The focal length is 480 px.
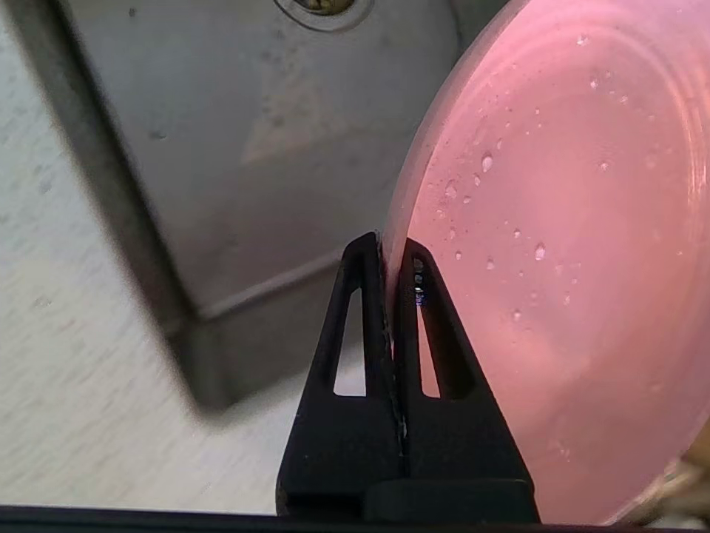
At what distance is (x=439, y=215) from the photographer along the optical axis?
14.6cm

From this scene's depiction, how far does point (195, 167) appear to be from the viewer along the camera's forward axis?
0.435 meters

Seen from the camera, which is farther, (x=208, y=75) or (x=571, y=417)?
(x=208, y=75)

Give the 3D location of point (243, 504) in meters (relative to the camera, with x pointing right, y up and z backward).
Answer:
(-0.057, -0.122, -0.243)

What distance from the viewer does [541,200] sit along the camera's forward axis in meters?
0.168

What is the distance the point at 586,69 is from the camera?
6.28 inches

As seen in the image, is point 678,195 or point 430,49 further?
point 430,49

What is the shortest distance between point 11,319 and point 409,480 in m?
0.207

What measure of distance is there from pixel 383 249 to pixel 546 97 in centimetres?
8.2

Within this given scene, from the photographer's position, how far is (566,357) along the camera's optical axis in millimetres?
195

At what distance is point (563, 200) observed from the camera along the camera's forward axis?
0.172 meters

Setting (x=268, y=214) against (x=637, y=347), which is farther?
(x=268, y=214)

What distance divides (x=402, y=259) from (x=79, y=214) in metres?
0.168

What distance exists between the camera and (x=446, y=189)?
0.475 feet

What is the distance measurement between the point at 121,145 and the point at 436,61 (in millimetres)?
340

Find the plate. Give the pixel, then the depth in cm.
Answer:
(592,243), 18.4 cm

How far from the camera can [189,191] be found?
1.418 ft

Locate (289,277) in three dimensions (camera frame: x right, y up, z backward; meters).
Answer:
(-0.064, -0.010, -0.467)
